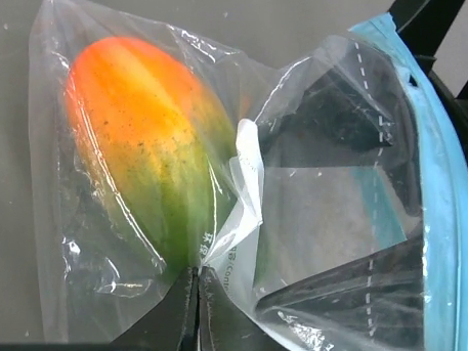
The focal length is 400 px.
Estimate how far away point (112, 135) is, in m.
0.143
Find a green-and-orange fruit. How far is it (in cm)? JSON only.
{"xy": [155, 135], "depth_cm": 14.1}
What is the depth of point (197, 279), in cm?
13.1
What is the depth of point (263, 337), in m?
0.085
